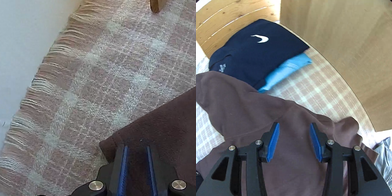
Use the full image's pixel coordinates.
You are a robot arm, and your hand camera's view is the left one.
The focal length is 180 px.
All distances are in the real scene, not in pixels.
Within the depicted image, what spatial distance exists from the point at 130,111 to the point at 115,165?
0.060 m

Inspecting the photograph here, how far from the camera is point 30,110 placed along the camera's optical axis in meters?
0.157

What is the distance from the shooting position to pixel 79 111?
5.99 inches

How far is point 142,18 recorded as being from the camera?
0.165 meters

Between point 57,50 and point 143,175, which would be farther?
point 57,50

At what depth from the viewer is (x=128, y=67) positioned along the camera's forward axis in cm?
15.5

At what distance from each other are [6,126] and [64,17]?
11.3 centimetres

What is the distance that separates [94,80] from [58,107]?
0.038 metres

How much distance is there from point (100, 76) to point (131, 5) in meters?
0.083

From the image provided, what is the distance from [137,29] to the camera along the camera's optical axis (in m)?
0.163

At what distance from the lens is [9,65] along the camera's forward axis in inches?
5.11

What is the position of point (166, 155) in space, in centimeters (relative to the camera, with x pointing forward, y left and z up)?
(12.5, -5.0, -4.3)

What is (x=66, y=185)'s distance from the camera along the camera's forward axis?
0.460 ft

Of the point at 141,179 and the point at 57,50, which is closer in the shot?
the point at 141,179

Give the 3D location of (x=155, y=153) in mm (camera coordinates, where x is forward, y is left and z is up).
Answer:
(104, -34, -34)

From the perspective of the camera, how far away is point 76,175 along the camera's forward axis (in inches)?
5.57
